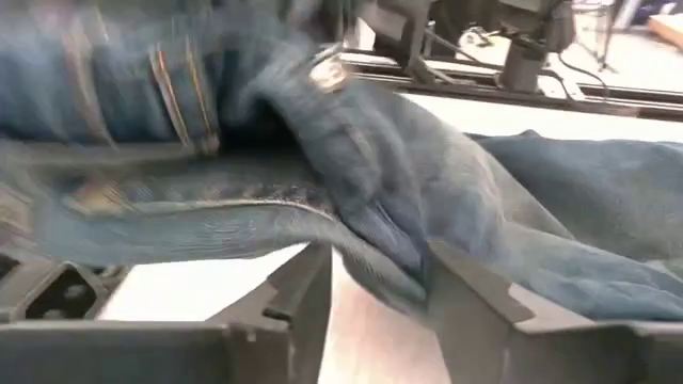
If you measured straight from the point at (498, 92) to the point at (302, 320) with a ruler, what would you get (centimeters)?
49 cm.
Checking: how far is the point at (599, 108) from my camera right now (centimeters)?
46 cm.
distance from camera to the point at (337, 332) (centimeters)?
22 cm.
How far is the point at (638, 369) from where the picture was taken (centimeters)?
4 cm.
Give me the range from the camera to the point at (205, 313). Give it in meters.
0.23 m.
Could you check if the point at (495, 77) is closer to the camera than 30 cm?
No.
